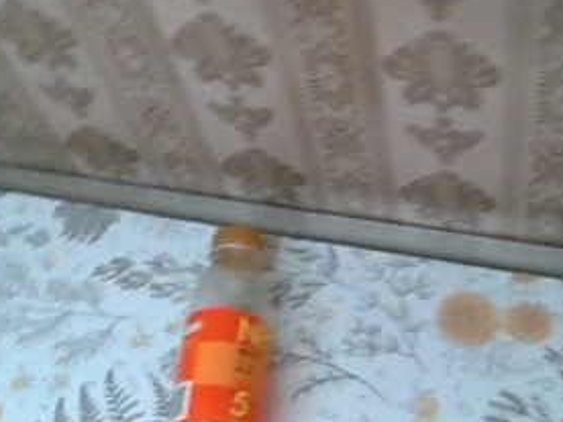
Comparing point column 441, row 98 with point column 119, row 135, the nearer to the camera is point column 441, row 98.
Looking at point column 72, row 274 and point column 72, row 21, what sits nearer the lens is point column 72, row 21.
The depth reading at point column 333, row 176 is 59.0 cm.
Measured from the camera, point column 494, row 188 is 54.5 cm away.
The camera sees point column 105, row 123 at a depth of 62.0 cm.
